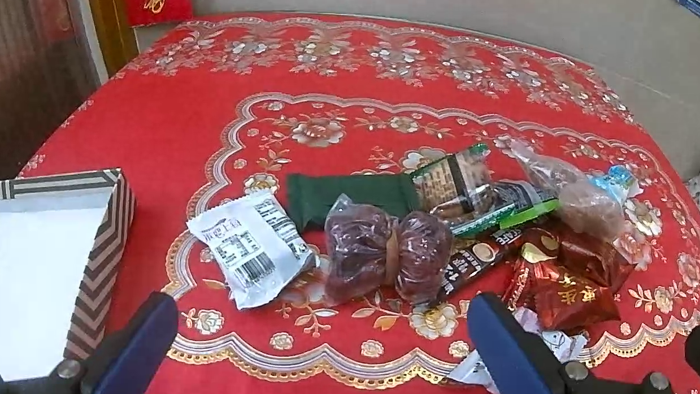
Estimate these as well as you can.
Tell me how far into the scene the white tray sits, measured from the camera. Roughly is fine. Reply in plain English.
In this image, the depth of the white tray is roughly 17 cm.
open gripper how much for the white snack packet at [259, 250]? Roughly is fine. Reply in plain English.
The estimated width of the white snack packet at [259, 250] is 5 cm.
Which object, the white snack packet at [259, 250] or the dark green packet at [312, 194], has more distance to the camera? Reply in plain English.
When the white snack packet at [259, 250] and the dark green packet at [312, 194] are compared by camera distance, the farther is the dark green packet.
